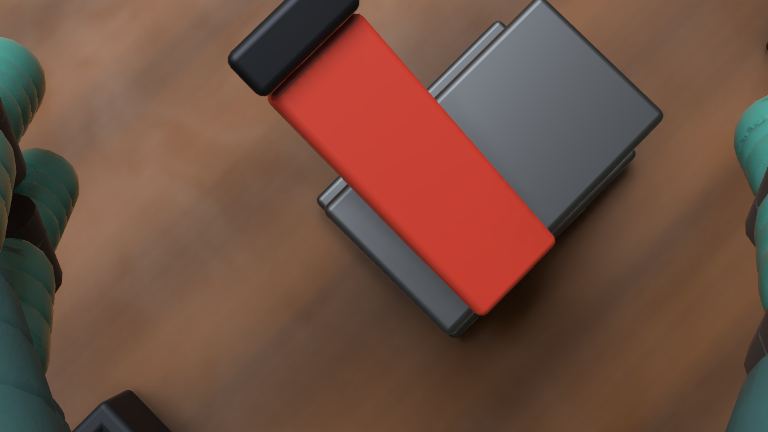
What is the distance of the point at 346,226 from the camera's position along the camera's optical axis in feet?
0.466

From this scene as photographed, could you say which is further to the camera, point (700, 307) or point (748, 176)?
point (700, 307)

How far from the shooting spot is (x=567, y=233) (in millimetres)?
202

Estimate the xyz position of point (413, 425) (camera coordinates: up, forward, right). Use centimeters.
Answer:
(-6.4, 19.8, 0.9)

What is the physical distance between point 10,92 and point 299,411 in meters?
0.127

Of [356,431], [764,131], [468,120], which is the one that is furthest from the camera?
[356,431]

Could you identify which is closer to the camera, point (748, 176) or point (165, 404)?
point (748, 176)

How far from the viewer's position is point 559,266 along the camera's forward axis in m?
0.201

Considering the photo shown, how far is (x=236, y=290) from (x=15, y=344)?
0.141 meters

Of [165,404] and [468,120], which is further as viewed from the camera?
[165,404]

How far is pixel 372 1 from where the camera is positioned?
20.7 cm

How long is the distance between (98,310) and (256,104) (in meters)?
0.081

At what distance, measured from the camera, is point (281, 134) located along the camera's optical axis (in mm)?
204

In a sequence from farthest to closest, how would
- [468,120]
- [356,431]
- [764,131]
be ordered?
[356,431], [468,120], [764,131]

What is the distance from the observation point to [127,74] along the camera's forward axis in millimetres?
205

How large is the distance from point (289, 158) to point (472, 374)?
0.088 meters

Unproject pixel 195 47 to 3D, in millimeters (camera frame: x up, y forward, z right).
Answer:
(54, 206, -60)

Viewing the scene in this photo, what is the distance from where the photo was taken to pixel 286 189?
0.666 feet

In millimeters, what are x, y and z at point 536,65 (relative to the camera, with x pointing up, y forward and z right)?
(34, 145, 34)

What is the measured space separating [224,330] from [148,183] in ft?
0.170

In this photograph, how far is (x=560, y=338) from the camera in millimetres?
200

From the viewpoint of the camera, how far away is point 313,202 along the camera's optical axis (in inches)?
7.98

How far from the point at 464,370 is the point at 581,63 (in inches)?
3.94
